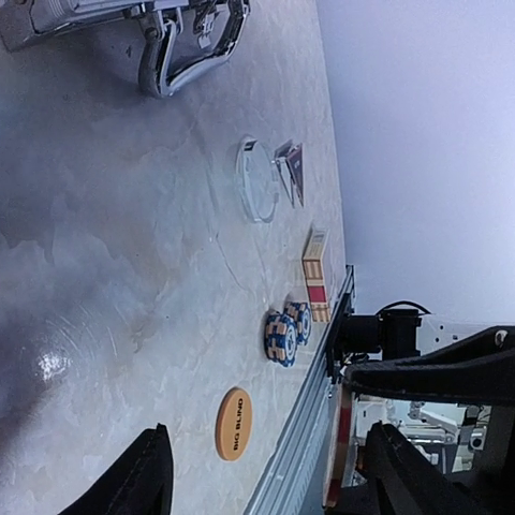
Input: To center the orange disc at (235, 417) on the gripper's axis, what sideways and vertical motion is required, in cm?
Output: It's 1.9 cm left and 10.4 cm down.
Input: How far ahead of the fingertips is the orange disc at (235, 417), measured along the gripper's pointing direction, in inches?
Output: About 3.8 in along the axis.
